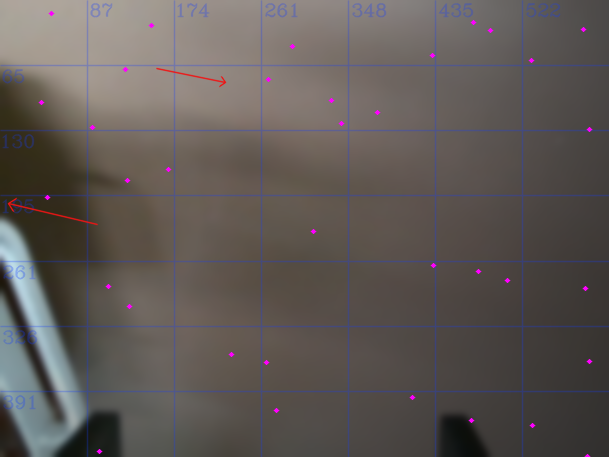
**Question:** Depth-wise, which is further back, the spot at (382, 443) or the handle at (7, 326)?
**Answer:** The spot at (382, 443) is more distant.

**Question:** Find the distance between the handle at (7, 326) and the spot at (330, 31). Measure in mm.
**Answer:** That's roughly 295 mm.

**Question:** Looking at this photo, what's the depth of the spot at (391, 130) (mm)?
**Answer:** Somewhere near 432 mm.

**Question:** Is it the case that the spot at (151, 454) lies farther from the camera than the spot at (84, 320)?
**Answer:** Yes.

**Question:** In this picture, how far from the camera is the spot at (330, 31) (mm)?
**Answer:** 396 mm.

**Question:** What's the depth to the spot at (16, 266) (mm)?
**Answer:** I'd say 320 mm.

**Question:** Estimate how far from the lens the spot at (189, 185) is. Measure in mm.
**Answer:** That's 467 mm.

